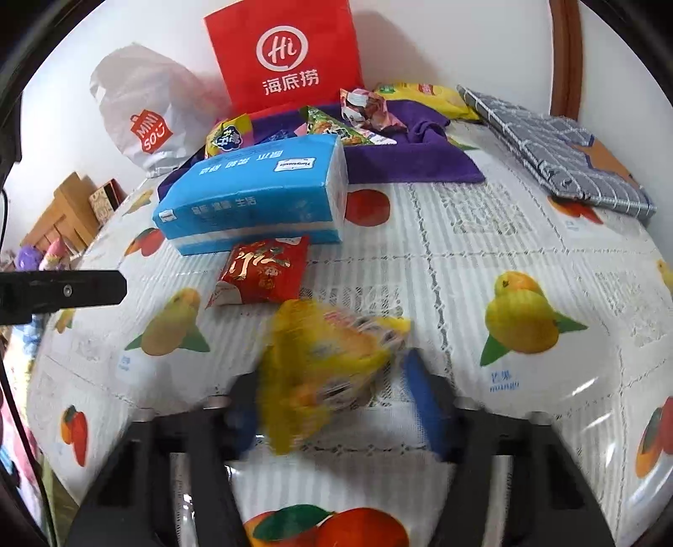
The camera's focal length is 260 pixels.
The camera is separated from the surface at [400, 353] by 12.7 centimeters.
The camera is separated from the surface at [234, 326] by 15.5 centimeters.
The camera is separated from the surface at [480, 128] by 30.7 centimeters.
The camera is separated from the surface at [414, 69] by 36.2 centimeters.
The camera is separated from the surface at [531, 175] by 21.5 centimeters.
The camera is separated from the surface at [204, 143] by 38.1 centimeters.
